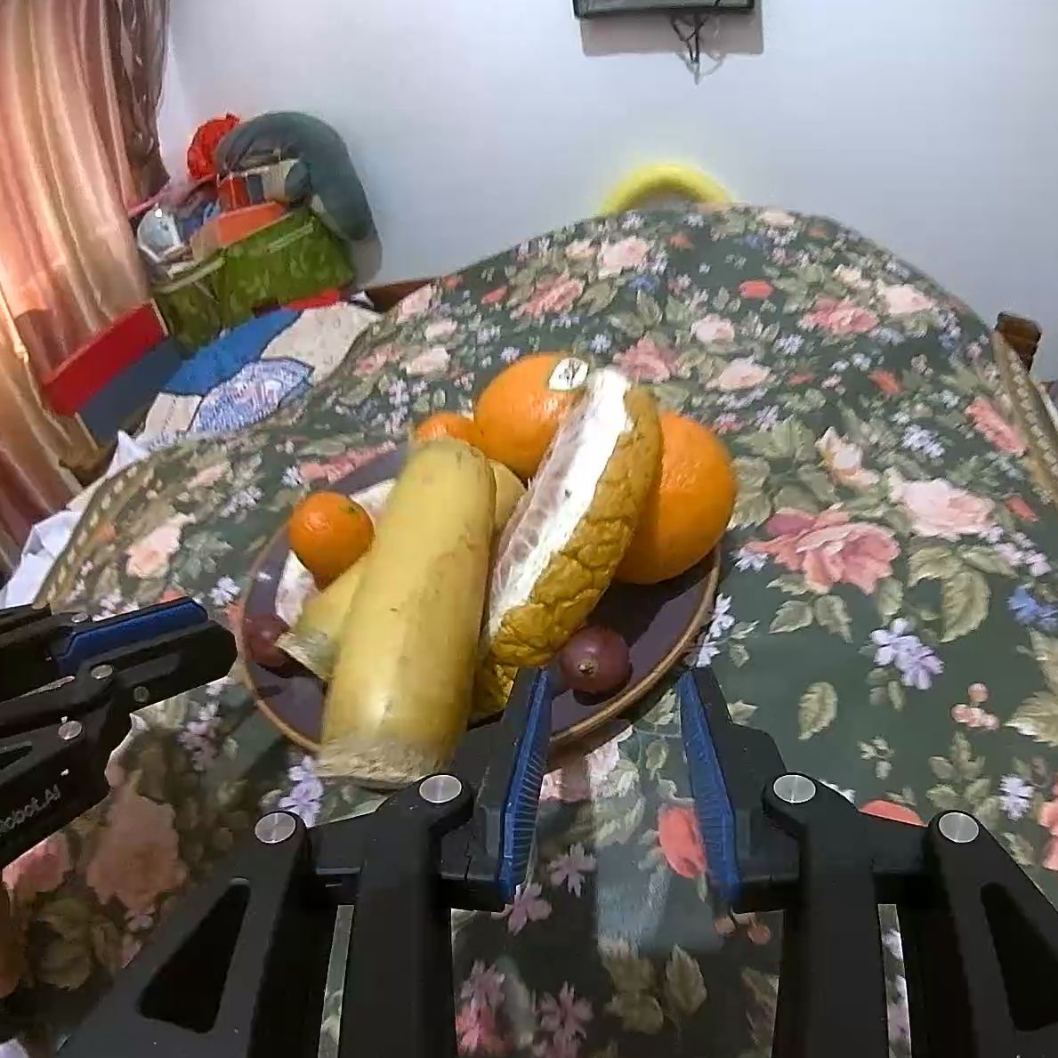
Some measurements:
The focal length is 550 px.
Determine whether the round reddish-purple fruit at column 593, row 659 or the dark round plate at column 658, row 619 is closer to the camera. the round reddish-purple fruit
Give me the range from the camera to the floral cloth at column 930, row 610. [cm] 17.7cm.
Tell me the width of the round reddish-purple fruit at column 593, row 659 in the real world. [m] Something like 0.020m.
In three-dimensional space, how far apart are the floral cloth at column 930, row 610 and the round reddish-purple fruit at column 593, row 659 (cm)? roughly 12.5cm
